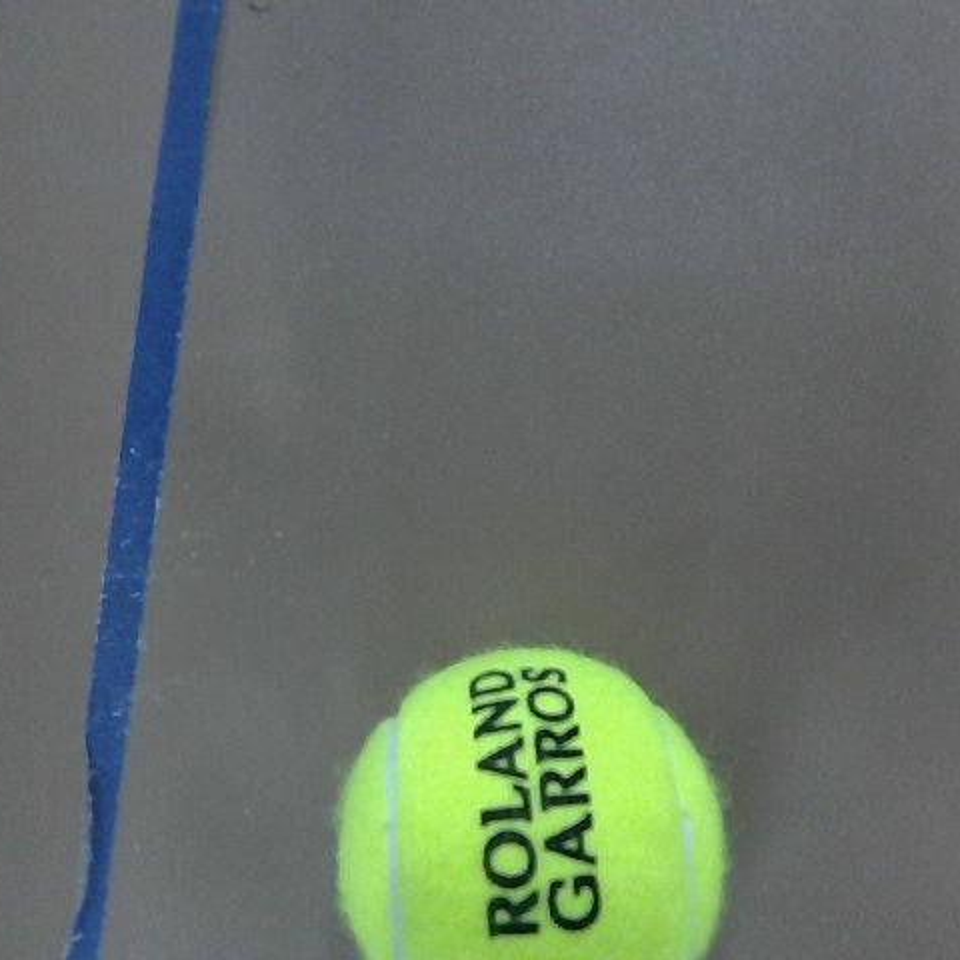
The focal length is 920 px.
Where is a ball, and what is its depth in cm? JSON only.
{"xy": [529, 815], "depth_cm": 14.1}
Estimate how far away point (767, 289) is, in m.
0.193
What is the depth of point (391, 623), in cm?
20.5
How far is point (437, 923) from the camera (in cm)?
13.9
